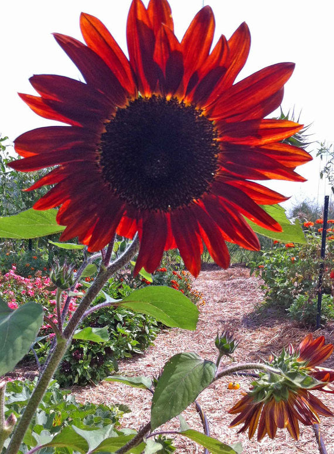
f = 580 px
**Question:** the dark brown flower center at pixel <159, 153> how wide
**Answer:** about 71 mm

